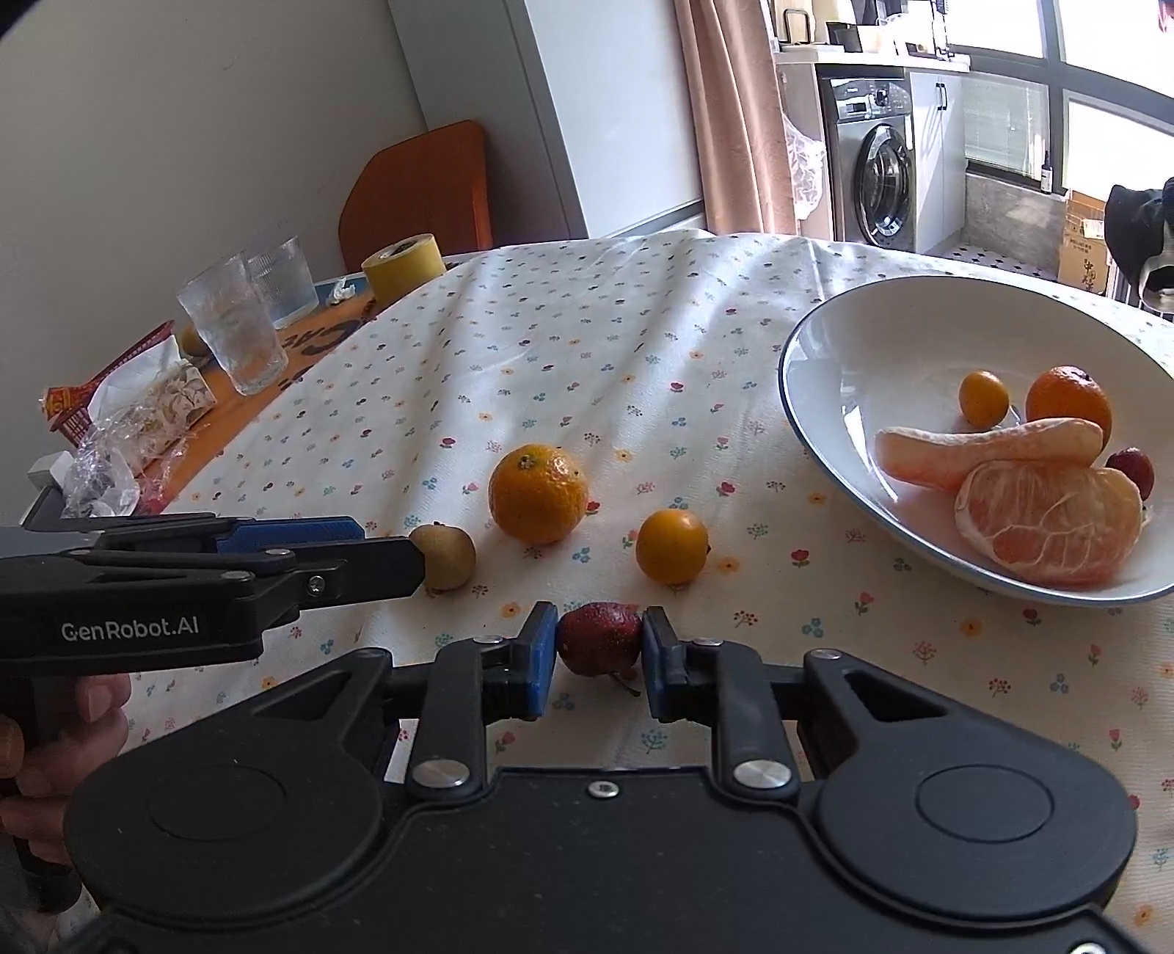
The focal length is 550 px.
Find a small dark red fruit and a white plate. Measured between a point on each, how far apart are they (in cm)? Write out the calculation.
Small dark red fruit: at (596, 637), depth ~ 12.6 cm
White plate: at (886, 352), depth ~ 23.2 cm
Gap across the image ~ 16.9 cm
Depth gap = 23.2 - 12.6 = 10.6 cm
Distance = sqrt(gap across the image**2 + depth gap**2) = sqrt(16.9**2 + 10.6**2) = 19.9 cm
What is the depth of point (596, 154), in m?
0.869
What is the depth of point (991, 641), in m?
0.138
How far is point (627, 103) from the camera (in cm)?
85.3
